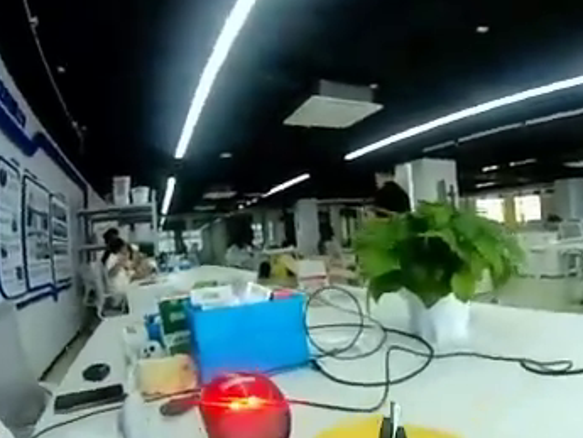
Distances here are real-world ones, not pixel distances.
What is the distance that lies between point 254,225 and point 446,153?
316.5cm

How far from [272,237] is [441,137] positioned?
115.85 inches

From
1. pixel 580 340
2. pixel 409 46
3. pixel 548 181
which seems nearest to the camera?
pixel 580 340

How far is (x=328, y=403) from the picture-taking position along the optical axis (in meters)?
0.496

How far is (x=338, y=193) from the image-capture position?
528.0 cm

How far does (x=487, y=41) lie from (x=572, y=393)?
10.458 ft

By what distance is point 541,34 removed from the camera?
2255 millimetres

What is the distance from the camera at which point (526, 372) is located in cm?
44.1

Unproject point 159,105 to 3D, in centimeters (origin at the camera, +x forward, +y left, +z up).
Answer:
(403.6, 168.8, 134.9)

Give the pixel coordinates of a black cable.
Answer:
[526, 371]

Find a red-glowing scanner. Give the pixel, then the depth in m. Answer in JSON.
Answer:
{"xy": [245, 418], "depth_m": 0.284}

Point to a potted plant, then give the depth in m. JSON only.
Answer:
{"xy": [431, 256], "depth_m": 0.642}

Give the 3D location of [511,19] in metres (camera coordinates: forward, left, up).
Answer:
(2.191, -1.603, 1.704)

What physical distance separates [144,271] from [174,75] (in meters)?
1.947

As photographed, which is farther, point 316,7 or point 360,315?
point 316,7

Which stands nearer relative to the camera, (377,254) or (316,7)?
(377,254)

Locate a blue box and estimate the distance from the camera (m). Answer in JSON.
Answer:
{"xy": [247, 335], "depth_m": 0.619}

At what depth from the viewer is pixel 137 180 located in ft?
20.459

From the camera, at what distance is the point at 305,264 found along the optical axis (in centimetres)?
132.2

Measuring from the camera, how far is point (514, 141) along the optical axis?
13.477ft

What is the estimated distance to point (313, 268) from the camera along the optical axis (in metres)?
1.321
